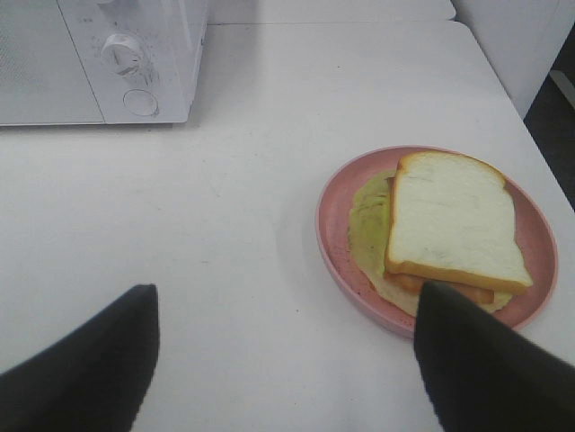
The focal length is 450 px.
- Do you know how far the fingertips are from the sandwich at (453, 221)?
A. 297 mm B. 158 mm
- A
